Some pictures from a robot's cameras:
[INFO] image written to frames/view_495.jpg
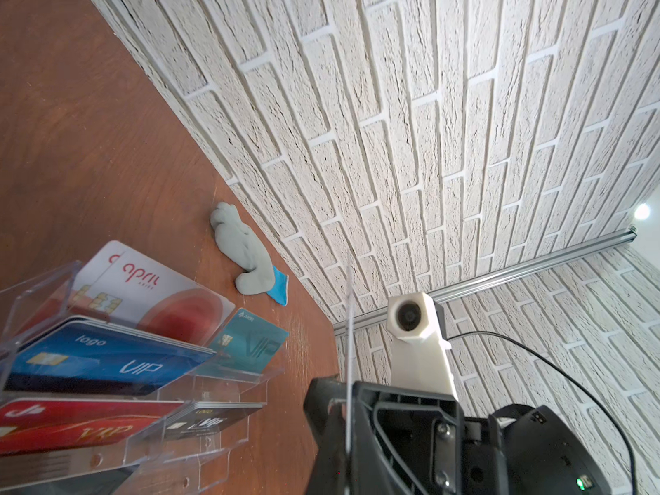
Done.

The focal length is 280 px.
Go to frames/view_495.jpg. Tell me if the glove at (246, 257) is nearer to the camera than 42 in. yes
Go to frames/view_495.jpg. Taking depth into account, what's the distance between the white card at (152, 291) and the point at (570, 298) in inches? 39.3 in
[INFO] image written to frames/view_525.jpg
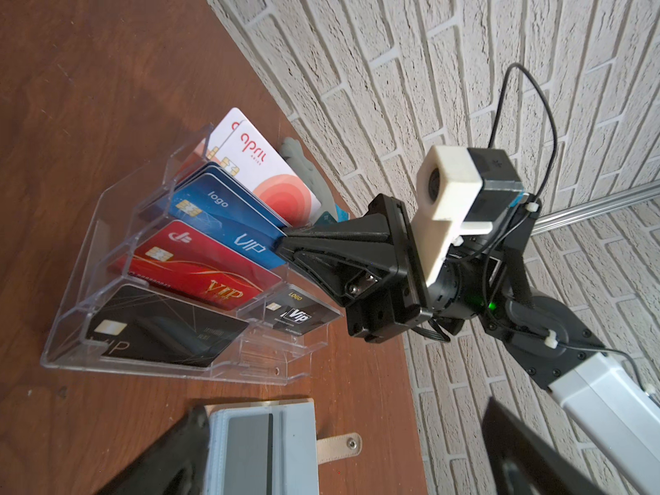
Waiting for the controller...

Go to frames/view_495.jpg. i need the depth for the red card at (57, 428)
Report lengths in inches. 5.5 in
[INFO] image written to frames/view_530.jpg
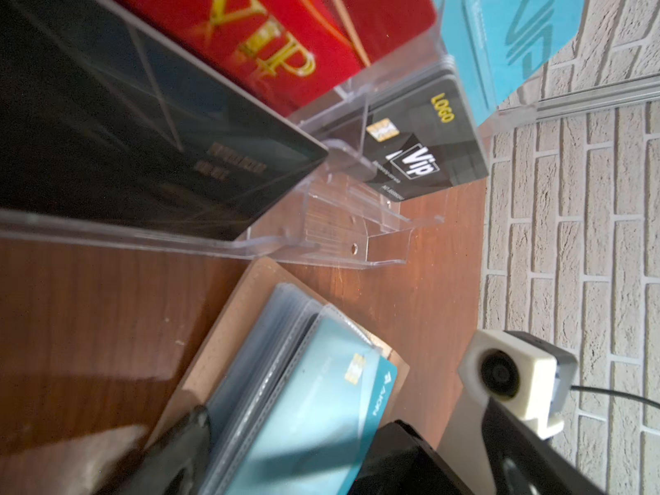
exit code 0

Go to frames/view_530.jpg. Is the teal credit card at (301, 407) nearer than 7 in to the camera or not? yes
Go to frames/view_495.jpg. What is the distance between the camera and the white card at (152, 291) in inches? 6.2 in
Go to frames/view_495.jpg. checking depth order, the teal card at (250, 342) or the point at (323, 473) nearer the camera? the point at (323, 473)
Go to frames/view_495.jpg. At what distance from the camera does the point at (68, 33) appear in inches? 11.8 in
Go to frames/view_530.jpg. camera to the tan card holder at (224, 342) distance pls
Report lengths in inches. 4.1 in
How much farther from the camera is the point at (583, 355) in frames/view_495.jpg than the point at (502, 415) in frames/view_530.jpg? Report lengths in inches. 23.1 in
